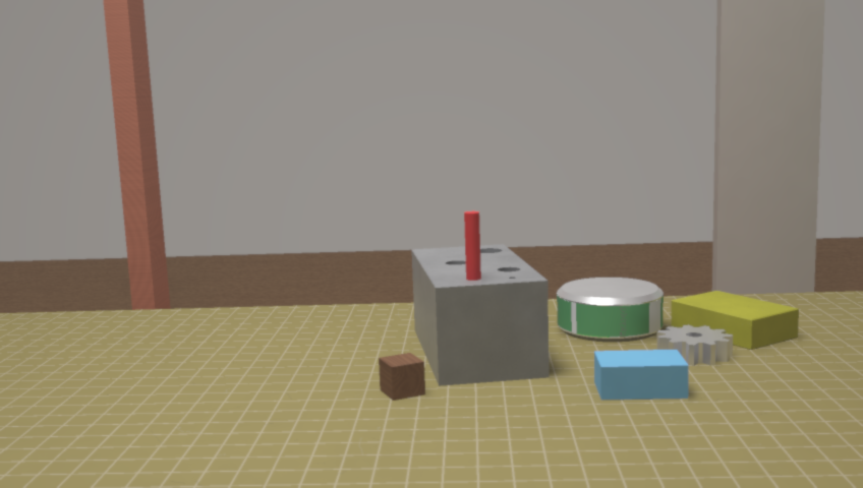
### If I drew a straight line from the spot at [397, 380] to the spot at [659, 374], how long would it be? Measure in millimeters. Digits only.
169

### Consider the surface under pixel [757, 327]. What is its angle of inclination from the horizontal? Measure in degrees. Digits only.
90

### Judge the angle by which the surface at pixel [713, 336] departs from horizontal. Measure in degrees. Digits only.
1

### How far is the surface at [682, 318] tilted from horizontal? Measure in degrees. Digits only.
90

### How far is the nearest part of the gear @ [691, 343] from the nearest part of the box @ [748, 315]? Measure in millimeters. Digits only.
14

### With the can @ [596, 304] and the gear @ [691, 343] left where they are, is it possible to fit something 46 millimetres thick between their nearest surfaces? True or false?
false

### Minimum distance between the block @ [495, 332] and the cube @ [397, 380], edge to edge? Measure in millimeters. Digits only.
15

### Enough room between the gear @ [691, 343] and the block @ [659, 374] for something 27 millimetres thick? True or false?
true

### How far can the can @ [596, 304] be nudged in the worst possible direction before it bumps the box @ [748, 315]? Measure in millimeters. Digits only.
7

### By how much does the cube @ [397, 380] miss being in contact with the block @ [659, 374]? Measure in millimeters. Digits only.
114

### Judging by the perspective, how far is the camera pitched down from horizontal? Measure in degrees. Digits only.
10

